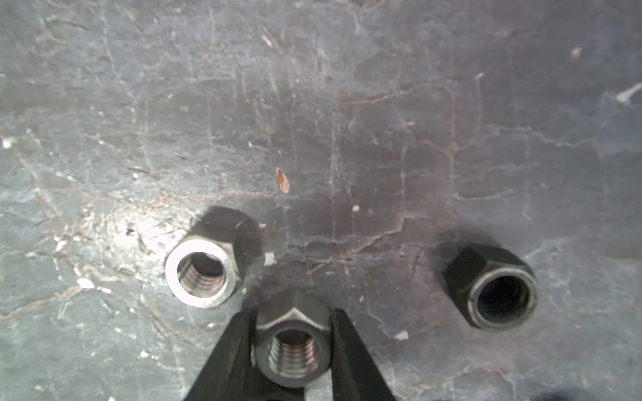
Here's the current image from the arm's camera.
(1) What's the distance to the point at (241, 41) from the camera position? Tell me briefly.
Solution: The distance from the camera to the point at (241, 41) is 7.3 cm.
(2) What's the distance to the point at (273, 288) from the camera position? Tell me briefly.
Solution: The distance from the camera to the point at (273, 288) is 9.7 cm.
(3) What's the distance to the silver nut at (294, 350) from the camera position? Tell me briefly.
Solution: The distance from the camera to the silver nut at (294, 350) is 9.5 cm.
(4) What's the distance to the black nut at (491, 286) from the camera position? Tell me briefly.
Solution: The distance from the camera to the black nut at (491, 286) is 9.6 cm.
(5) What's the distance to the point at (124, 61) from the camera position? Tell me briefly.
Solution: The distance from the camera to the point at (124, 61) is 7.1 cm.
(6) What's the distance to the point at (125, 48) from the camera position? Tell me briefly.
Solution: The distance from the camera to the point at (125, 48) is 7.0 cm.
